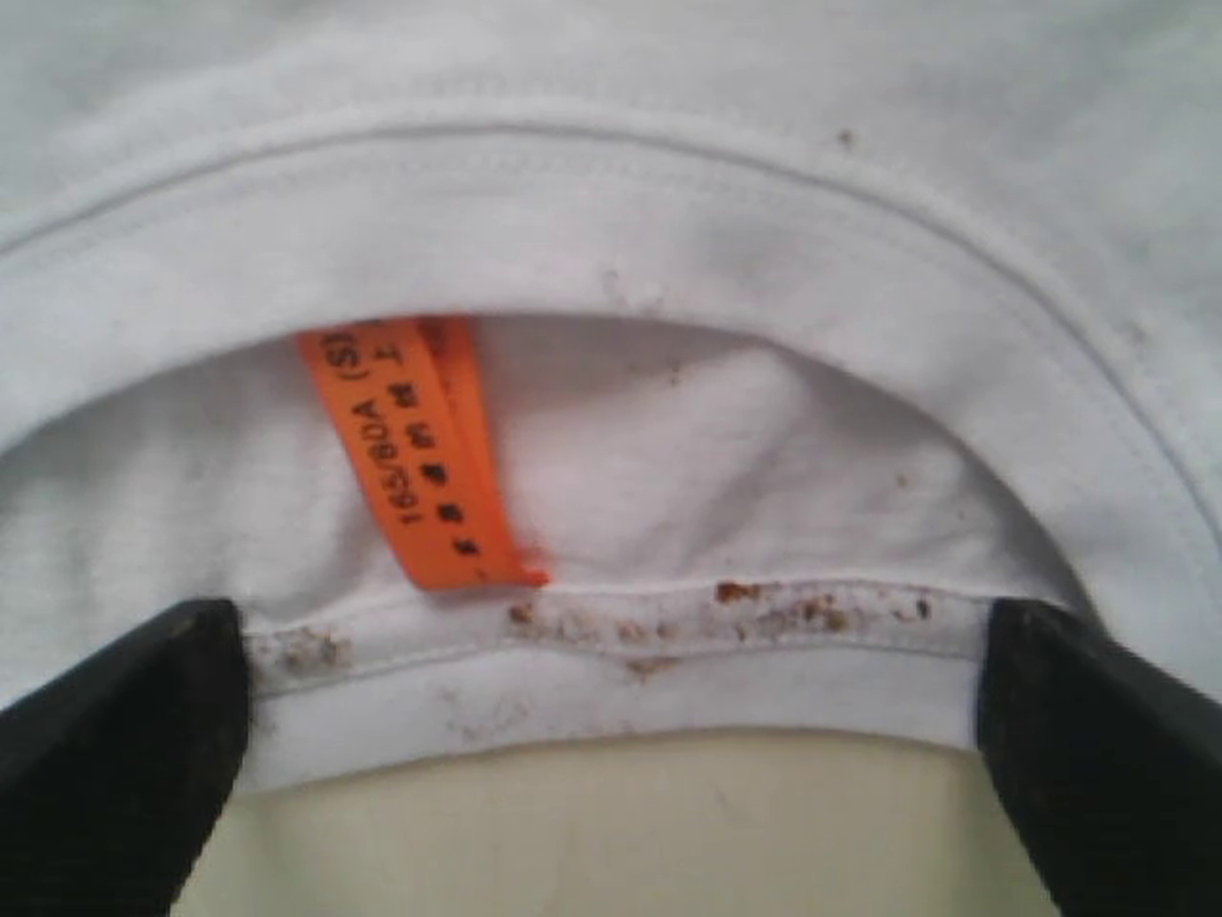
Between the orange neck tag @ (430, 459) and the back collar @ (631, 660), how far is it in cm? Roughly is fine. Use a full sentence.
The actual distance between the back collar and the orange neck tag is close to 4 cm.
